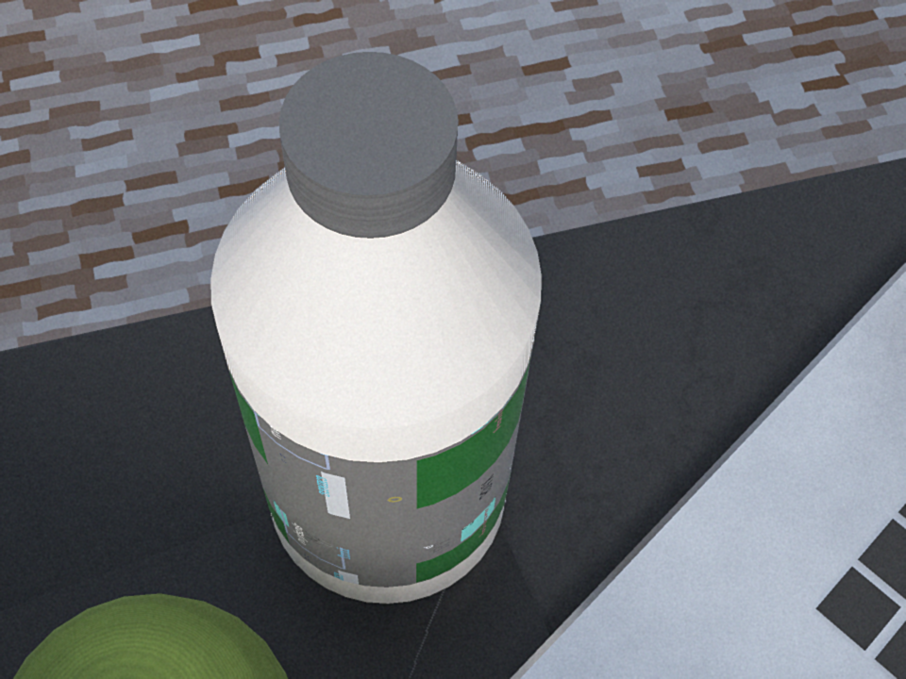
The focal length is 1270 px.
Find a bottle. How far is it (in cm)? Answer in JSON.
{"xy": [378, 332], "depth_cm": 23.1}
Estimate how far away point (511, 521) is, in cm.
35.9
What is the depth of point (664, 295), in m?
0.395
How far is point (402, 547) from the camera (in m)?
0.305
